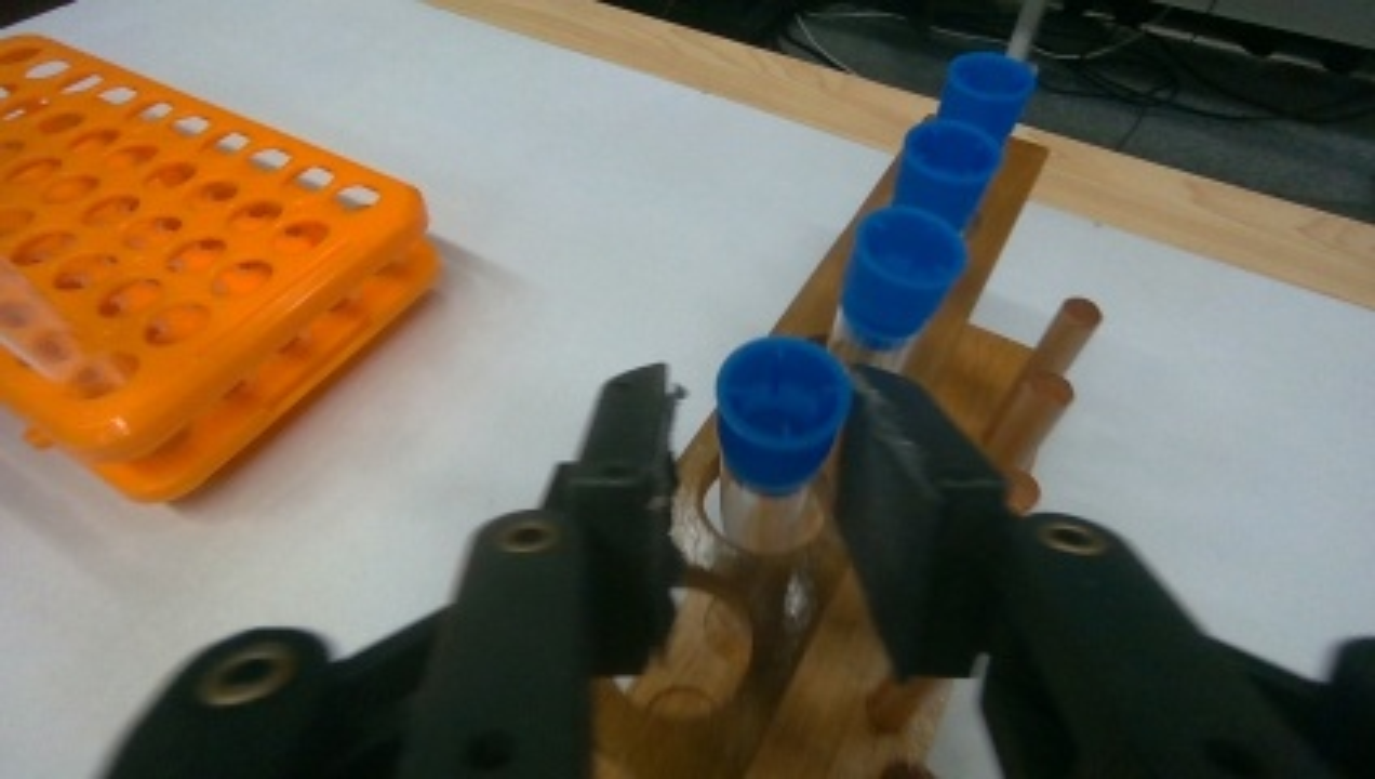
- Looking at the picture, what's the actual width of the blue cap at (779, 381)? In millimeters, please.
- 14 mm.
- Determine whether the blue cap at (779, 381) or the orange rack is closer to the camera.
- The blue cap.
